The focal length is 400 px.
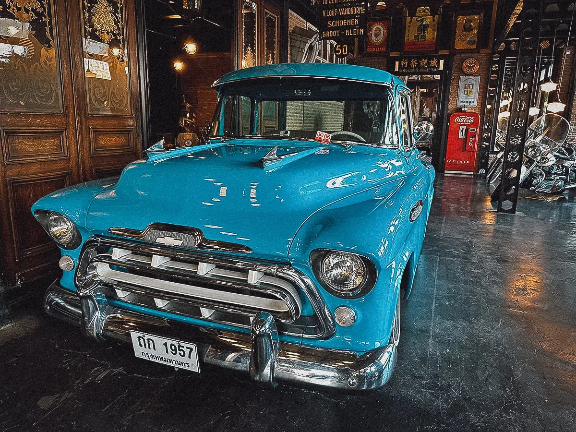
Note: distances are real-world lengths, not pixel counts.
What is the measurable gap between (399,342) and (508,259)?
237 cm

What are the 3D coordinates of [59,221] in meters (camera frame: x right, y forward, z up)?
(-1.20, 2.07, -0.03)

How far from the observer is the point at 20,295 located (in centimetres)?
317

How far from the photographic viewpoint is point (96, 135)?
12.7ft

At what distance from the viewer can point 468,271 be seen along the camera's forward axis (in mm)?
3826

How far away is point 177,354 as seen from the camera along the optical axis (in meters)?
1.70

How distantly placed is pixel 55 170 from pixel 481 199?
282 inches

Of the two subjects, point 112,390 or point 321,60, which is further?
point 321,60

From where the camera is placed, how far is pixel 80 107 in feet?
11.9

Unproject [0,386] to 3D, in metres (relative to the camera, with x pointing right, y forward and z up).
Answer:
(-1.52, 2.09, -0.90)

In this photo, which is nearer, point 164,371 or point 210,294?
point 210,294

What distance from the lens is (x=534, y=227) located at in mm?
5637

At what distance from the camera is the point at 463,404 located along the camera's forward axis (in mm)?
1969

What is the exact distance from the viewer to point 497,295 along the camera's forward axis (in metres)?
3.29

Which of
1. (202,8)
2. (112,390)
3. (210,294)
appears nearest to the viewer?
(210,294)

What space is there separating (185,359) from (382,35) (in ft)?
40.7

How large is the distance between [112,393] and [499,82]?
1292 centimetres

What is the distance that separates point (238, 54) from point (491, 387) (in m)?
5.62

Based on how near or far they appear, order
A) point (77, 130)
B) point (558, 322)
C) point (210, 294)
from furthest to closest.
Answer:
1. point (77, 130)
2. point (558, 322)
3. point (210, 294)

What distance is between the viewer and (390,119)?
8.87 ft

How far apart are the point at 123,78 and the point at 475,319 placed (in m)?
3.96

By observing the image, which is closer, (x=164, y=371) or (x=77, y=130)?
(x=164, y=371)

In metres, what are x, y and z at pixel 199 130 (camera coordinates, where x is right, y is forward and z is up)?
(-2.43, 10.90, 2.35)
